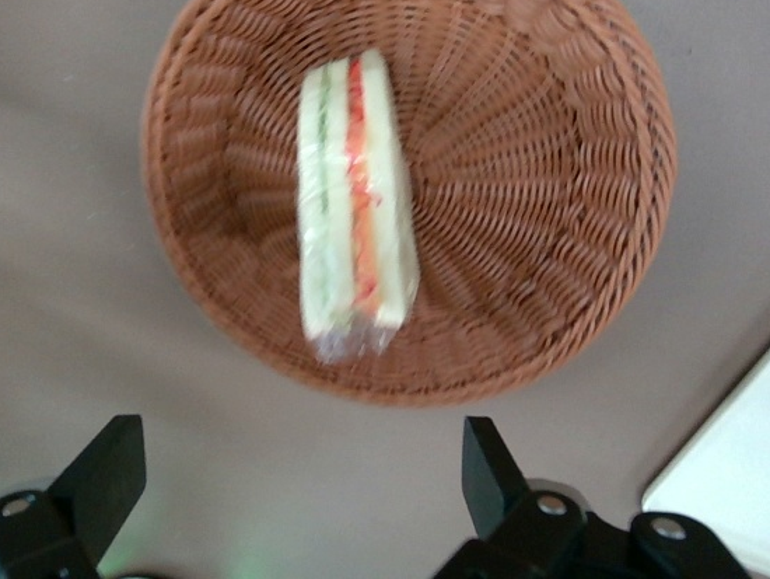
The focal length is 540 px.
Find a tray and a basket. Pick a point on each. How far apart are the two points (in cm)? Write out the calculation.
Tray: at (738, 460), depth: about 40.2 cm
Basket: at (555, 187), depth: about 32.9 cm
Gap across the image: about 25.5 cm
Depth gap = 40.2 - 32.9 = 7.3 cm
Distance = sqrt(gap across the image^2 + depth gap^2) = sqrt(25.5^2 + 7.3^2) = 26.5 cm
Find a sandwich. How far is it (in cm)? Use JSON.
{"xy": [357, 208], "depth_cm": 26.5}
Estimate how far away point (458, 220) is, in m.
0.349
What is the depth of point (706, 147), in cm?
31.5
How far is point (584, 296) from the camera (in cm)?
32.0
